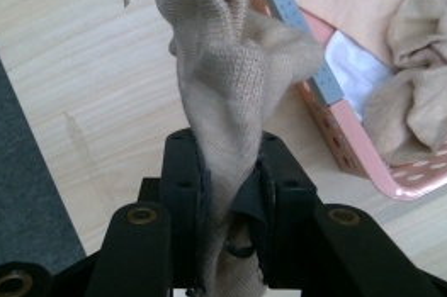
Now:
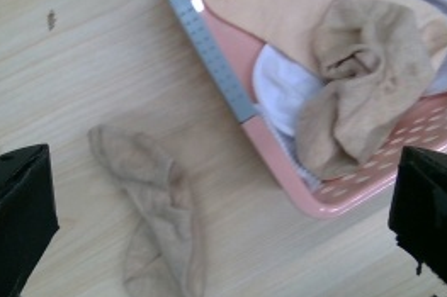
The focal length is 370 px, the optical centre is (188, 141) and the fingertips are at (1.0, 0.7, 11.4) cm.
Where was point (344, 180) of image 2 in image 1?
[415, 166]
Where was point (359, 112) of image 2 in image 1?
[433, 102]
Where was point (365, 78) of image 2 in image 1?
[443, 69]
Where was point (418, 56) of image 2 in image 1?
out of view
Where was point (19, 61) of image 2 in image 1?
[94, 36]
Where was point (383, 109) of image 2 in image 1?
out of view
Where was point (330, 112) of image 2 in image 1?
[404, 100]
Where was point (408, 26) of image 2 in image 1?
out of view
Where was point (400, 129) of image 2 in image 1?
out of view
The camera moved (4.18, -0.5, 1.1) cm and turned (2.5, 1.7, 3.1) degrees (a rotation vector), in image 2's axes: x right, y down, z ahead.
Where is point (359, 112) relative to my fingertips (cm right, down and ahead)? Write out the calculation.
Match in image 1: (433, 102)
Lens distortion: small
Without the rotation = (433, 102) rotated by (-2.5, -1.7, -3.1) degrees = (415, 106)
Shift in x = 415 - 359 = 56 px
Pixels from centre = 415 - 188 = 227 px
Depth = (focal length * move right - pixels from centre * move ahead) / shift = (370 * 4.18 - 227 * 1.1) / 56 = (1546.6 - 249.7) / 56 = 1296.9 / 56 = 23.2 cm
Right of the camera = (x - centre x) * depth / focal length = (359 - 188) * 23.2 / 370 = 10.7 cm
Down from the camera = (y - centre y) * depth / focal length = (112 - 141) * 23.2 / 370 = -1.8 cm
Offset = (right, down, depth) - fingertips = (10.7, -1.8, 23.2) - (1.0, 0.7, 11.4) = (9.7, -2.5, 11.8) cm
Between the fingers? no
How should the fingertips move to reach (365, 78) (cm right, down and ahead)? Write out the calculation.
Match in image 1: (443, 69)
Lens distortion: small
Without the rotation = (443, 69) rotated by (-2.5, -1.7, -3.1) degrees = (421, 74)
Shift in x = 421 - 365 = 56 px
Pixels from centre = 421 - 188 = 233 px
Depth = (focal length * move right - pixels from centre * move ahead) / shift = (370 * 4.18 - 233 * 1.1) / 56 = (1546.6 - 256.3) / 56 = 1290.3 / 56 = 23.0 cm
Right of the camera = (x - centre x) * depth / focal length = (365 - 188) * 23.0 / 370 = 11.0 cm
Down from the camera = (y - centre y) * depth / focal length = (78 - 141) * 23.0 / 370 = -3.9 cm
Offset = (right, down, depth) - fingertips = (11.0, -3.9, 23.0) - (1.0, 0.7, 11.4) = (10.0, -4.6, 11.6) cm
Between the fingers? no
